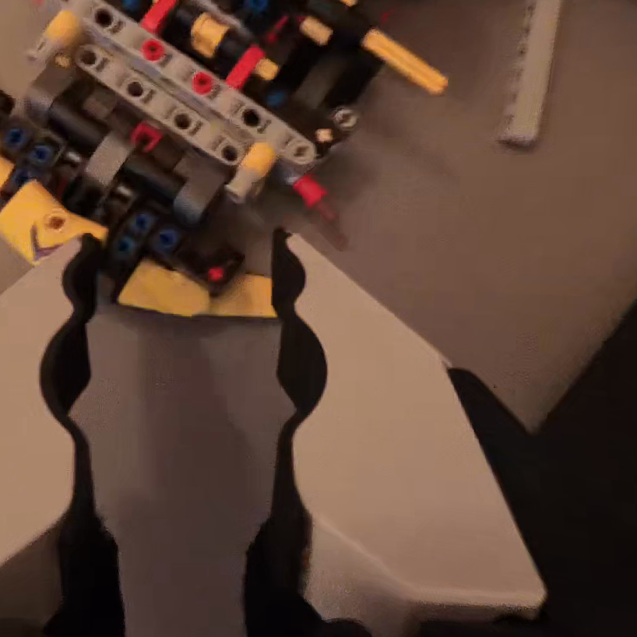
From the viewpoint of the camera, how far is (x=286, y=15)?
165mm

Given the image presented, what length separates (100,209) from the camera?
0.507 ft

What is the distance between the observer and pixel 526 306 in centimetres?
20.8

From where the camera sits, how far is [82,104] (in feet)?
0.510

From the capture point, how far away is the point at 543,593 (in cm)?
7.1

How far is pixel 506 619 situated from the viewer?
0.068 meters

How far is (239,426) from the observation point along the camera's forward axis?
18.0cm
